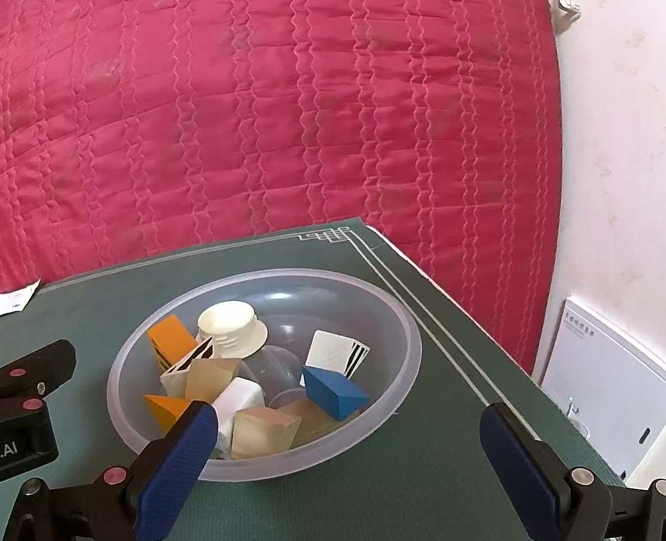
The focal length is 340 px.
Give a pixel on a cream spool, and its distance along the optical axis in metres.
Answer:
[231, 329], 0.260 metres

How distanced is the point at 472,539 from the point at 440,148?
599 mm

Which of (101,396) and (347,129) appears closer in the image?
(101,396)

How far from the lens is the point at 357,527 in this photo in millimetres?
130

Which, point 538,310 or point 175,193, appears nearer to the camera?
point 175,193

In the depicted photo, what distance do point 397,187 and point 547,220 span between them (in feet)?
1.29

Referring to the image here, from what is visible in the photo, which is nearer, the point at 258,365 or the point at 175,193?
the point at 258,365

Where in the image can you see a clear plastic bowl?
(390,314)

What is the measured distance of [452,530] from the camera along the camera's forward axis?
0.395 feet

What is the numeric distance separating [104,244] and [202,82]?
12.82 inches

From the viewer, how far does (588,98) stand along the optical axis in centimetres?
51.7

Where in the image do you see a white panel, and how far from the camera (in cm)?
(615,375), 53.6 cm

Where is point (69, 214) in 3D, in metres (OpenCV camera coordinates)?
(-0.479, -0.117, 0.473)

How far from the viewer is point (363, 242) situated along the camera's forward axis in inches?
19.18

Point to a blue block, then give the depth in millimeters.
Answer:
[335, 392], 173 millimeters

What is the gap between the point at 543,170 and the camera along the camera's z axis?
62.9 centimetres

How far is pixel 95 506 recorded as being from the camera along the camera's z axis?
0.05 m

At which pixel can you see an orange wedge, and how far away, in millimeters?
(170, 336), 237 millimeters

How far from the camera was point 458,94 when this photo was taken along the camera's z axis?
0.54 meters

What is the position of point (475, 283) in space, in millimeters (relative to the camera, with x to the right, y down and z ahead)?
(304, 24, 679)

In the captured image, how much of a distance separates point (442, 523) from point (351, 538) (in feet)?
0.15

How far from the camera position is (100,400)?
0.715 feet
